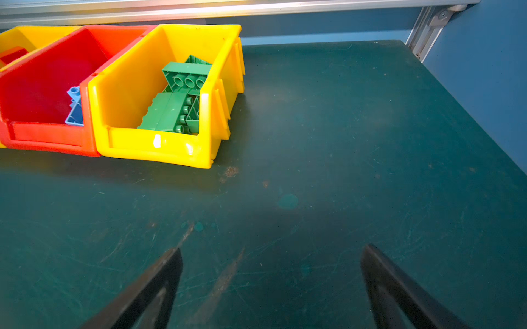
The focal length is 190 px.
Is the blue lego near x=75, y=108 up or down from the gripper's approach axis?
Move up.

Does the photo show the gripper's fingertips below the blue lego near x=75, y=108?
Yes.

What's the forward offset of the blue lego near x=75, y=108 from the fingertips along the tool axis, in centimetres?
14.1 cm ahead.

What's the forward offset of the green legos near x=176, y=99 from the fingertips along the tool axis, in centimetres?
17.1 cm ahead.

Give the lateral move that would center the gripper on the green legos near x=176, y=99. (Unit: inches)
Roughly 4.1 in left.

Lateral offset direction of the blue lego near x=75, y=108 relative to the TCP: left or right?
Should be left.

